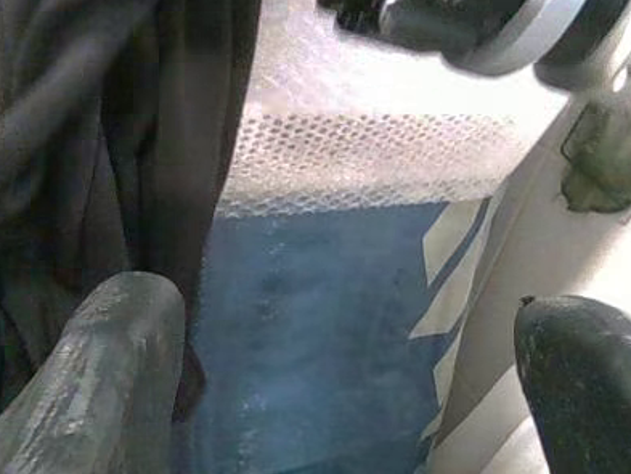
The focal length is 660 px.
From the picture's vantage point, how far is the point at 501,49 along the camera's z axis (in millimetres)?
184

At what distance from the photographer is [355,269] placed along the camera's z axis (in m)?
0.469

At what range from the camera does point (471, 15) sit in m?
0.177

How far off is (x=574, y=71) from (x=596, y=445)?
0.510ft

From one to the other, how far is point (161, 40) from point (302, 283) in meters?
0.246

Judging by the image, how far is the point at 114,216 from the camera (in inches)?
10.14

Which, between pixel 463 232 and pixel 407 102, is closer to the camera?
pixel 407 102

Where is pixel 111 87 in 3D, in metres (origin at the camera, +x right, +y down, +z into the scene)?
(-0.077, -0.056, 0.238)

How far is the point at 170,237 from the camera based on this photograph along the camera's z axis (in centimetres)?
27.4

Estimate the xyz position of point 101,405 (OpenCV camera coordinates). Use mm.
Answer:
(-21, 17, 63)

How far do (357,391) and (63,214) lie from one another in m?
0.325

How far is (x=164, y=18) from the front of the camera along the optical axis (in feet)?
0.738

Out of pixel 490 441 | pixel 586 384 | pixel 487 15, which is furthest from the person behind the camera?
pixel 490 441

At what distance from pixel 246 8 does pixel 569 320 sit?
0.184m

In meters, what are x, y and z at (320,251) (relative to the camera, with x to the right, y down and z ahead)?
(0.002, 0.010, 0.446)

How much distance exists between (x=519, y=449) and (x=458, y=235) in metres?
0.181

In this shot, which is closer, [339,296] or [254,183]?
[254,183]

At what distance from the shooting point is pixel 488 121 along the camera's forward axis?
41.4 centimetres

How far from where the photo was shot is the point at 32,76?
8.89 inches

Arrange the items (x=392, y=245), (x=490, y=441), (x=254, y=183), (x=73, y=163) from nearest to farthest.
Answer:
(x=73, y=163) → (x=254, y=183) → (x=392, y=245) → (x=490, y=441)

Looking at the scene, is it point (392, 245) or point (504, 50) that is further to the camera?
point (392, 245)

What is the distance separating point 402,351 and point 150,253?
10.90 inches

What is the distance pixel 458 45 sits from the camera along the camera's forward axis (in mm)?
186
